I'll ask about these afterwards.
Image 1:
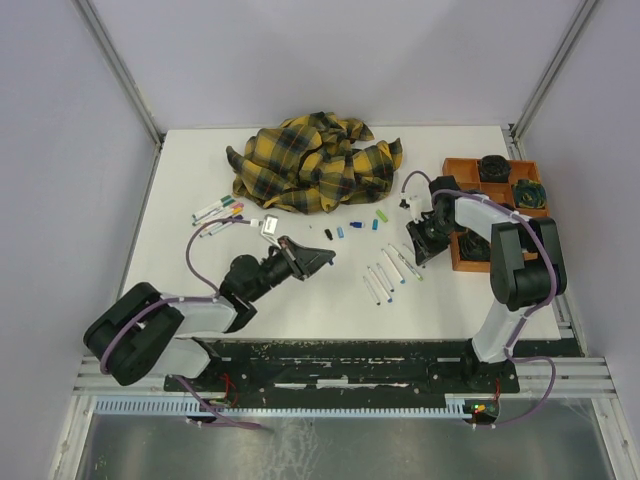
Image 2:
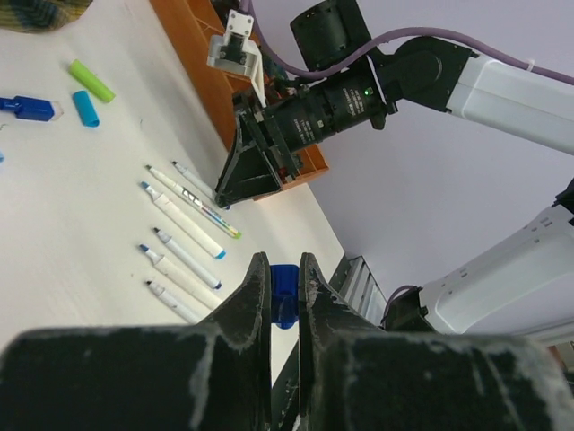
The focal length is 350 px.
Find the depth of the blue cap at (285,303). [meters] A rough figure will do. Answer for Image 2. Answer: 0.13 meters
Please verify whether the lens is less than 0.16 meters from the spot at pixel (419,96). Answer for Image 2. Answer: nope
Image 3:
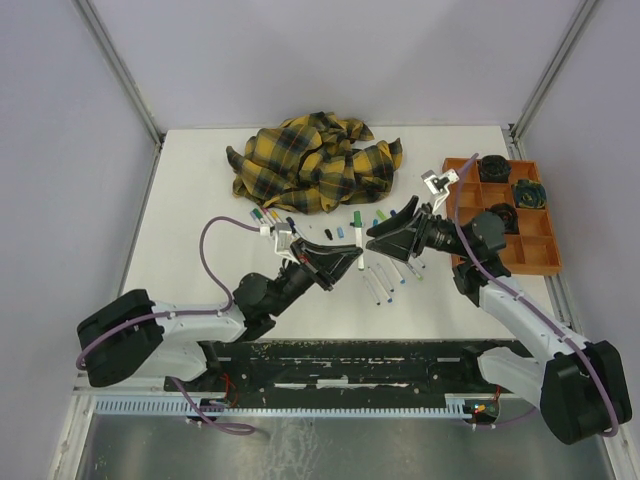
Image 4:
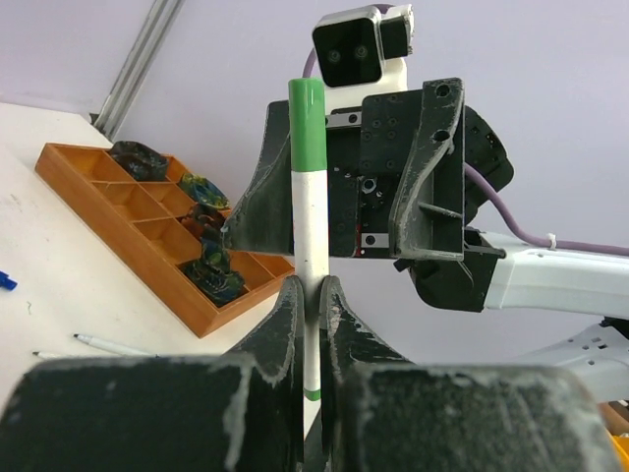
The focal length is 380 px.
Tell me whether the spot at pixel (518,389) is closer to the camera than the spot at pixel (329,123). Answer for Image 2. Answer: yep
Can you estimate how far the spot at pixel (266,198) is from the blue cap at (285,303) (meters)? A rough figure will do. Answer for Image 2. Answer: 0.41 meters
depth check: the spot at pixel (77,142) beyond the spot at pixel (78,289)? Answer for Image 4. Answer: yep
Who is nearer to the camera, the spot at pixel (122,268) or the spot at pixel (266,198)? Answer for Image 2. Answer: the spot at pixel (122,268)
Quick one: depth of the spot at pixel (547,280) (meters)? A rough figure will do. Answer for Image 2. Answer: 0.38 meters
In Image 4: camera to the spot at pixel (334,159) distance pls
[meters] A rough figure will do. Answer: 0.25 meters
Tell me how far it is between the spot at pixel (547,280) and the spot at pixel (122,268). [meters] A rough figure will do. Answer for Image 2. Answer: 0.43 meters
